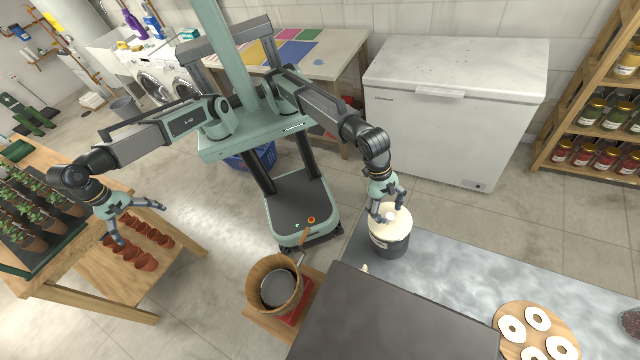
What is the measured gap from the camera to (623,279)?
1.405 m

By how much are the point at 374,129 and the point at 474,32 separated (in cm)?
159.7

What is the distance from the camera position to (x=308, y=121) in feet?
3.918

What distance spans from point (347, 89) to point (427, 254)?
196.2 centimetres

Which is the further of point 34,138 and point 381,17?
point 34,138

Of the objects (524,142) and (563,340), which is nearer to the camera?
(563,340)

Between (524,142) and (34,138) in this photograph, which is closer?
(524,142)

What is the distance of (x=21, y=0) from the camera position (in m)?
3.743

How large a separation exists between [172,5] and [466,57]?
2881 millimetres

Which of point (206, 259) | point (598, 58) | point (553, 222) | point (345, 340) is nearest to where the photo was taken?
point (345, 340)

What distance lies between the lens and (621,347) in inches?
25.32

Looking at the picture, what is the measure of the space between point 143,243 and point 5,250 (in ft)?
2.354

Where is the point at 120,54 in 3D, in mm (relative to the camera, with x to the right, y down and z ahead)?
(-2089, -1314, 2722)

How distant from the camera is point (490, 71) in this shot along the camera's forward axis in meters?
1.355

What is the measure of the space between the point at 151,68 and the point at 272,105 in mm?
2275

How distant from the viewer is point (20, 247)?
45.77 inches

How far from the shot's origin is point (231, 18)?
247.1cm

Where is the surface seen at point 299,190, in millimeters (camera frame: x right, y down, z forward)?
(-148, 76, 1881)

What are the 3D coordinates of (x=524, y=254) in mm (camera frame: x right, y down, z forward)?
(1239, 451, 1575)

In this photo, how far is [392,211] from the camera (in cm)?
80.2

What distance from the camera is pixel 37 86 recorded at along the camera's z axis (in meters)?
4.100

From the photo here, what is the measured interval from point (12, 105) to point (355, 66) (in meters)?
5.158

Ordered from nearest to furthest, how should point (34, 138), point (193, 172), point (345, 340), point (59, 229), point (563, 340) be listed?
point (345, 340), point (563, 340), point (59, 229), point (193, 172), point (34, 138)
